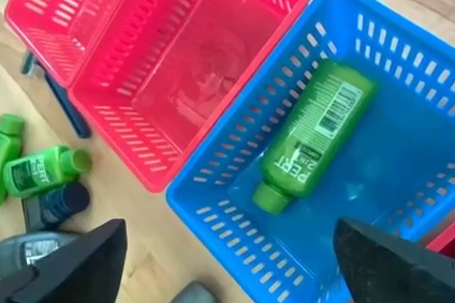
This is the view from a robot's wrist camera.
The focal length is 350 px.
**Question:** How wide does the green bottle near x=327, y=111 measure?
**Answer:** 3.5 cm

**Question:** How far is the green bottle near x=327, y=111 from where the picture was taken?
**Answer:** 19.9 cm

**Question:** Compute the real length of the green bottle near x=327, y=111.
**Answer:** 9.7 cm

